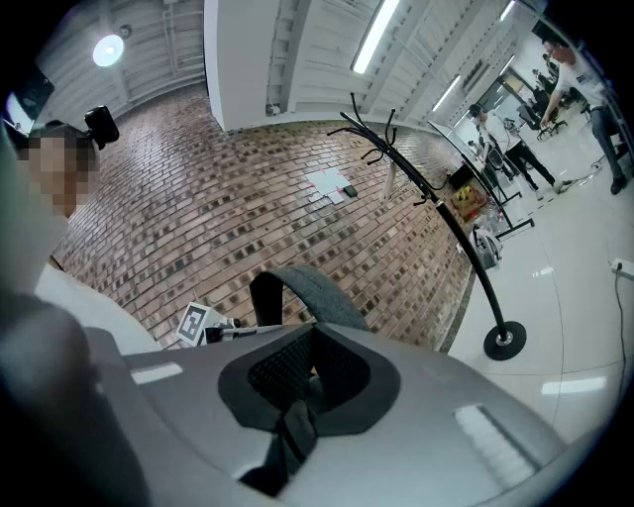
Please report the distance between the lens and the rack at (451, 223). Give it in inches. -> 22.4in
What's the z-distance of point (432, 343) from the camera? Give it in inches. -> 30.7in
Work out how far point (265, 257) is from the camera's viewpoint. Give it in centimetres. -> 72.4cm
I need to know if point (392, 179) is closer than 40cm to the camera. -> No
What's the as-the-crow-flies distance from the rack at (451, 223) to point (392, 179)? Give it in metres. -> 0.360m
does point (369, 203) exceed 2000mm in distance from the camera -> No
